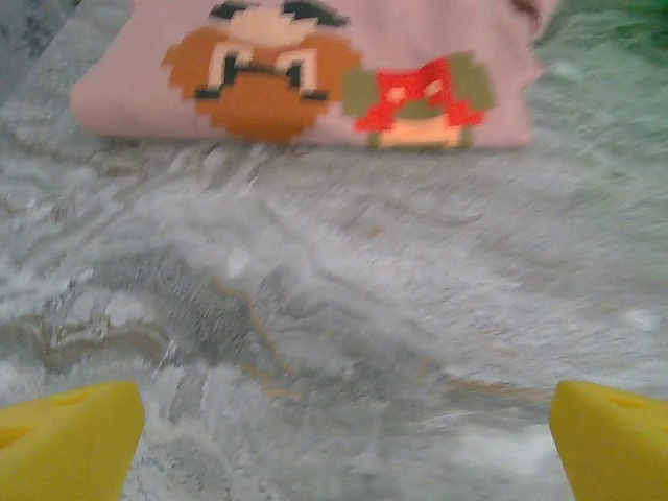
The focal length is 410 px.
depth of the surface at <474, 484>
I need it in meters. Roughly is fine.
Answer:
0.14
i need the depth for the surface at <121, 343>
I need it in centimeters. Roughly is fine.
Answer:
17
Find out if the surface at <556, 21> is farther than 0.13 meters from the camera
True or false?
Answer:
true
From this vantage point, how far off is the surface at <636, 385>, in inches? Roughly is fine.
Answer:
6
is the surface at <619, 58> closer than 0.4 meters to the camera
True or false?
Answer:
true
